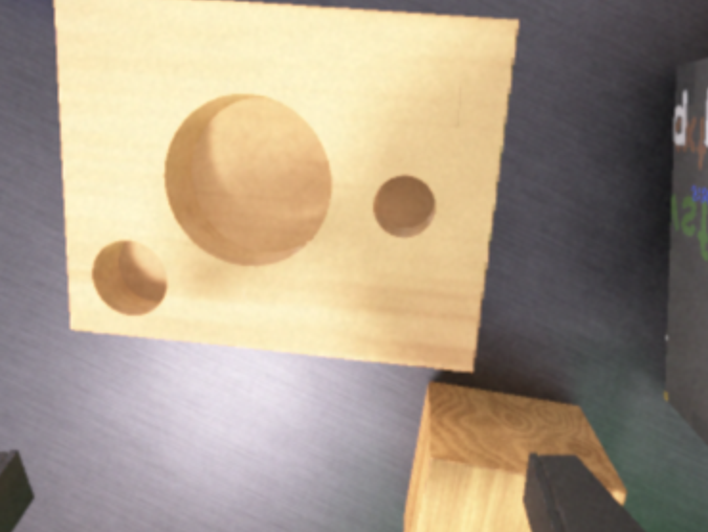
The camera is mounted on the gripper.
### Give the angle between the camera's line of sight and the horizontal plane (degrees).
76

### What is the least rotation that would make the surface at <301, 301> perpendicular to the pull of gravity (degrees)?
0

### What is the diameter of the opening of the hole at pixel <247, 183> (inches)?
1.7

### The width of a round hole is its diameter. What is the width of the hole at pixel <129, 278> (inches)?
0.8

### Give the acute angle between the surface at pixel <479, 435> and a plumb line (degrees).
0

